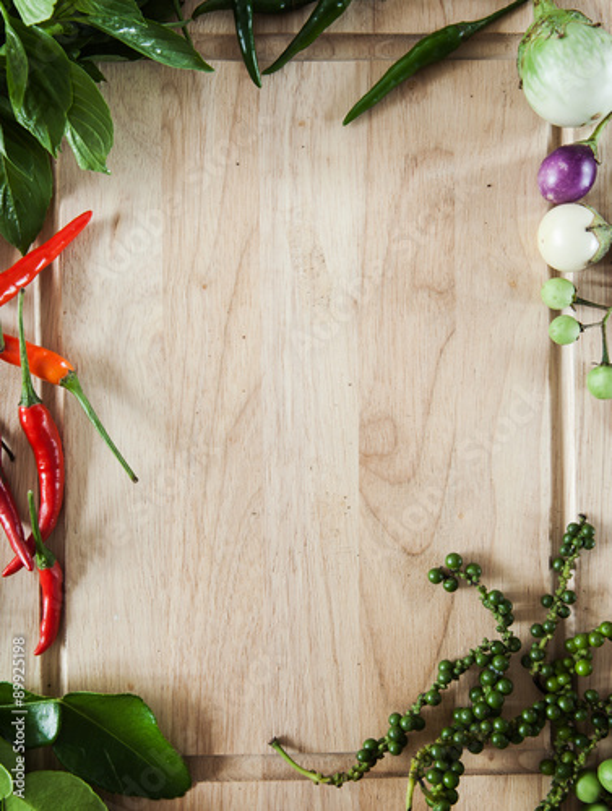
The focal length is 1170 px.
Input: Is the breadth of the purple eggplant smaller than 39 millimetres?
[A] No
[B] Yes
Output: B
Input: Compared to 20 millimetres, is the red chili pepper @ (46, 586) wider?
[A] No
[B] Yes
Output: A
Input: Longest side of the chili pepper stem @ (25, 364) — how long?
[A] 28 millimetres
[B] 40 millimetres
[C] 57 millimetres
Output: B
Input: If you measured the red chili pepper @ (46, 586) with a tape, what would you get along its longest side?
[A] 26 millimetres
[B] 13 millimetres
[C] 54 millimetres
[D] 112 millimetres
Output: C
